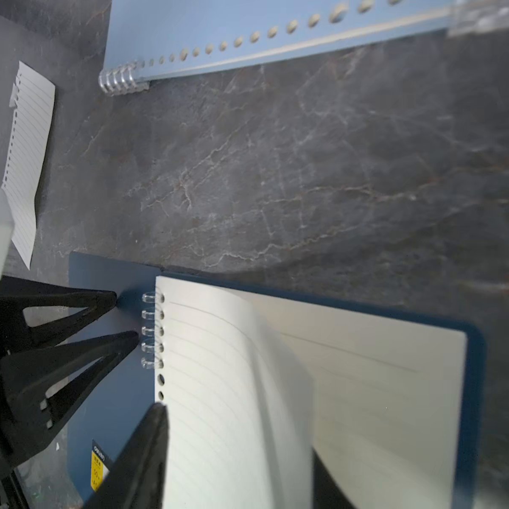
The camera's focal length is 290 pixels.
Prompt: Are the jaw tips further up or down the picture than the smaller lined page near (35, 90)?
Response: In the picture, the jaw tips appear further down.

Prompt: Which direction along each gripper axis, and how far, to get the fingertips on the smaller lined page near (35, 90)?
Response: That's 21.4 cm to the left, 9.7 cm up and 30.9 cm forward.

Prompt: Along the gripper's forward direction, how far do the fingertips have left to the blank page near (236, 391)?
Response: 3.7 cm from the fingertips.

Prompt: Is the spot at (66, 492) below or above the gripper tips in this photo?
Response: In the photo, the spot at (66, 492) is below the gripper tips.

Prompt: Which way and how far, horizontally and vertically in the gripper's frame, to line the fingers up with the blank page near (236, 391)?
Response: The in-plane displacement from the gripper axis to the blank page near (236, 391) amounts to 0.8 cm to the right and 3.5 cm down.

